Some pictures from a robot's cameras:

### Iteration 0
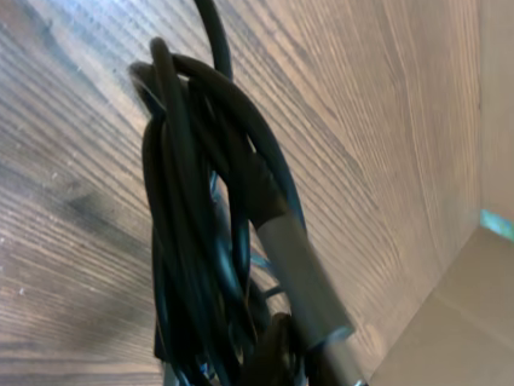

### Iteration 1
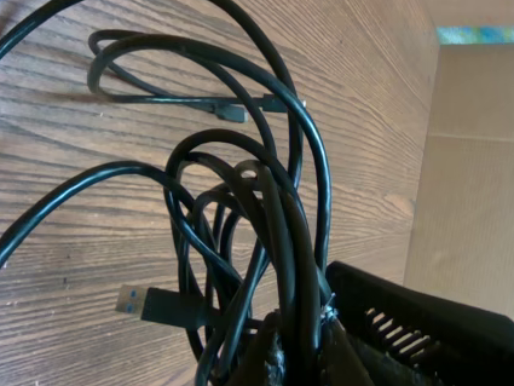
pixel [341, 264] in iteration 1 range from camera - 162mm
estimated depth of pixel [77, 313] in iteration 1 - 234mm
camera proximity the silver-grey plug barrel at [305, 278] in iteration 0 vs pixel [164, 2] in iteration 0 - the silver-grey plug barrel at [305, 278] in iteration 0
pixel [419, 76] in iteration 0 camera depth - 432mm
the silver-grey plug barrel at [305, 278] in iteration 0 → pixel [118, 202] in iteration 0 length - 211mm
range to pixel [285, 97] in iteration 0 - 318mm
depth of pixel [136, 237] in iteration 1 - 258mm
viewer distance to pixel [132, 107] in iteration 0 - 245mm
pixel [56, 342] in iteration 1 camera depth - 226mm
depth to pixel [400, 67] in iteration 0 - 401mm
